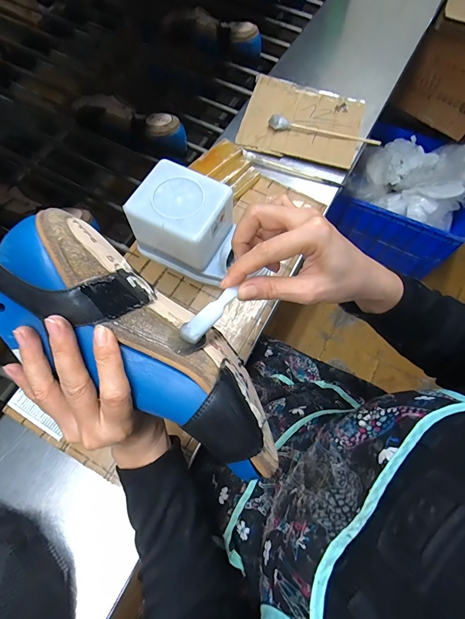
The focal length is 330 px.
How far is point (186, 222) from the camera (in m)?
0.40
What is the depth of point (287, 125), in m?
0.57
